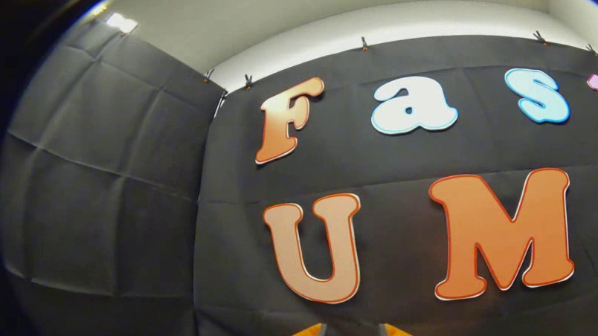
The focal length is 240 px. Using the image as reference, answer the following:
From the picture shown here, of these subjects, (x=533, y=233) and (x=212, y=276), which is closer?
(x=533, y=233)

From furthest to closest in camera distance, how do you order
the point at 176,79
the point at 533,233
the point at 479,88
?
the point at 176,79, the point at 479,88, the point at 533,233

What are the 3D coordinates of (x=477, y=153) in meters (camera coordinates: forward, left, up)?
(0.486, -0.449, 0.063)

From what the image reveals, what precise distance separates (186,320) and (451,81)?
4.417 feet

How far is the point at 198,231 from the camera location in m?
0.866

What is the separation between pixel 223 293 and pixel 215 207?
363 mm

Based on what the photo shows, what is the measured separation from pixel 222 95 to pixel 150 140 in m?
0.561

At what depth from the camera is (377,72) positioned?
0.778 m

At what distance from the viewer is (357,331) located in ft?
1.601

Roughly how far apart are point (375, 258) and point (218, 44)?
5.788ft

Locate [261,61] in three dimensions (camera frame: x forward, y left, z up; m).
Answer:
(1.310, 0.257, 0.738)

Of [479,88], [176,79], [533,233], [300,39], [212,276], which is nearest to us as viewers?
[533,233]

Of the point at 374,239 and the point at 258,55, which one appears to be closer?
the point at 374,239

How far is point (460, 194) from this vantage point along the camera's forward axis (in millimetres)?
468

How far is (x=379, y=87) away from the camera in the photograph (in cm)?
74.5

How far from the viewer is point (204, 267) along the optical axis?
0.791m

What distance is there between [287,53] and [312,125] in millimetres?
682

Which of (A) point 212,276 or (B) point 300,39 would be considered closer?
(A) point 212,276

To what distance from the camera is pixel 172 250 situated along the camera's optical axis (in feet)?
2.490

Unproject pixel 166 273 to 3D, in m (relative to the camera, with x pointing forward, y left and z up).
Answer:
(0.698, 0.515, -0.398)

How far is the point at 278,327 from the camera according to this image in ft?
1.906

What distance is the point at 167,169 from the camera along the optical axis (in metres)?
0.853

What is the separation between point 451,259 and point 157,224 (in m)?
0.939
